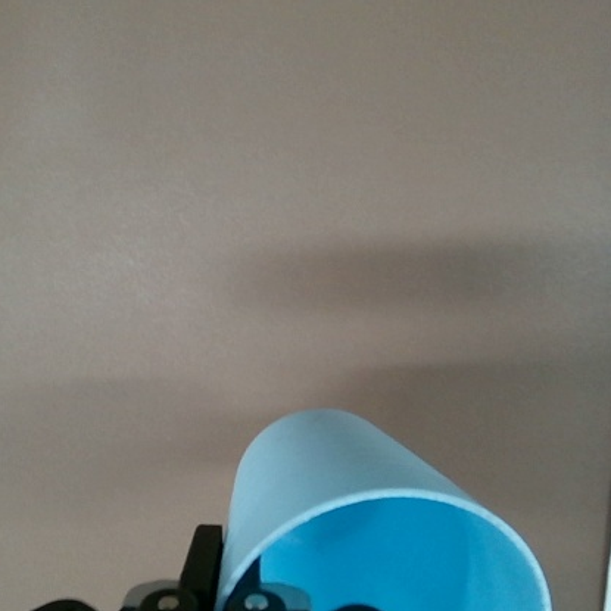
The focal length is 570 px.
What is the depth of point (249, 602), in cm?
11.9
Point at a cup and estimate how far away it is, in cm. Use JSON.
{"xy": [376, 546], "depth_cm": 20.4}
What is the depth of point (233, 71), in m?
0.28
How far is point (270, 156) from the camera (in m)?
0.28
